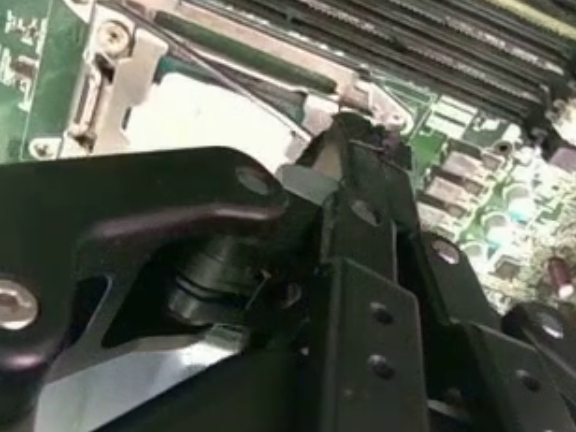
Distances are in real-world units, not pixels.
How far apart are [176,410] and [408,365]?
2.7cm

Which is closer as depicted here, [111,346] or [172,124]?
[111,346]

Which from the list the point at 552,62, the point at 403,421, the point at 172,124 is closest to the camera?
the point at 403,421

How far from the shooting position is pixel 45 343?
0.069m

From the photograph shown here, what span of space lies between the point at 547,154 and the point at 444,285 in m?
0.096

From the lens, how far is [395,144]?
5.97 inches

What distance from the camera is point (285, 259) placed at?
0.113 metres

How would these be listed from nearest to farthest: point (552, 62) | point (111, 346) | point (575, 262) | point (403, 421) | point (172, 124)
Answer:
point (403, 421) < point (111, 346) < point (552, 62) < point (172, 124) < point (575, 262)

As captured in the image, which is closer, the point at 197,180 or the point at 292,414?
the point at 292,414

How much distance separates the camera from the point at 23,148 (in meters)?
0.234

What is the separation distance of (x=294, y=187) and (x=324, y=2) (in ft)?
0.260

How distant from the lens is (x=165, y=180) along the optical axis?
0.100 m

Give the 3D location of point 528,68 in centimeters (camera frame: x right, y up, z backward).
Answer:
(6.4, 3.9, -19.4)

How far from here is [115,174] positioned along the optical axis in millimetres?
96

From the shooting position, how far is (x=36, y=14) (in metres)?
0.204

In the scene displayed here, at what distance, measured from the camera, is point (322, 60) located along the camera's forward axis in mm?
201

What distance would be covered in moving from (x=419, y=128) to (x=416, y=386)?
0.141 meters

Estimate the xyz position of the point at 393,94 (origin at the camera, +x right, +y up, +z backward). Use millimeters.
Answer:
(30, 34, -208)

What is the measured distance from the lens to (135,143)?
0.718 ft

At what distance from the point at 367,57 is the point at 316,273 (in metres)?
0.112

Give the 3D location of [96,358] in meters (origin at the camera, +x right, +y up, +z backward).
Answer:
(-0.025, -0.019, -0.099)

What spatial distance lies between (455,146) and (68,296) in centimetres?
16.1
